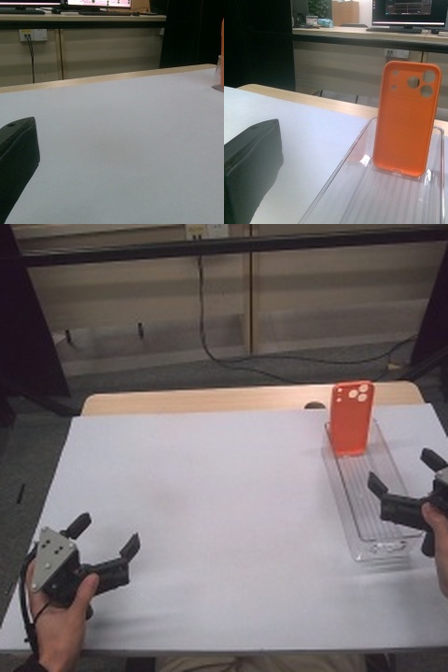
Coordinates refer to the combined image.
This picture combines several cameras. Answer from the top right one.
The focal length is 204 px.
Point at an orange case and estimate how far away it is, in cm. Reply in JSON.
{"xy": [407, 119], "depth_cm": 27.7}
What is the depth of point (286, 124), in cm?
41.3
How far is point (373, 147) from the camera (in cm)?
29.7
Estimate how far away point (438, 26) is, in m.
1.593
